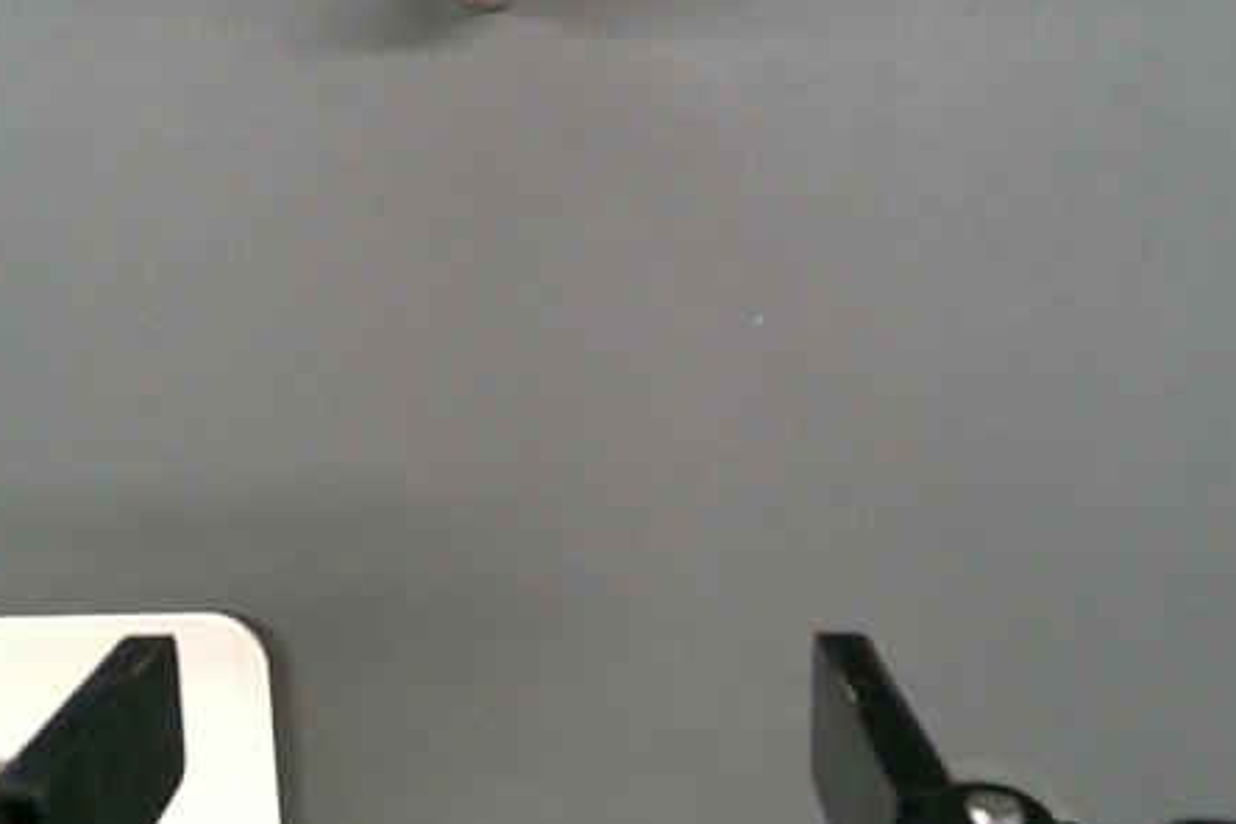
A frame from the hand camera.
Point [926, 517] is 0 cm above the tabletop.
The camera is 59 cm above the tabletop.
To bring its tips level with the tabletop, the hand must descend 44 cm.
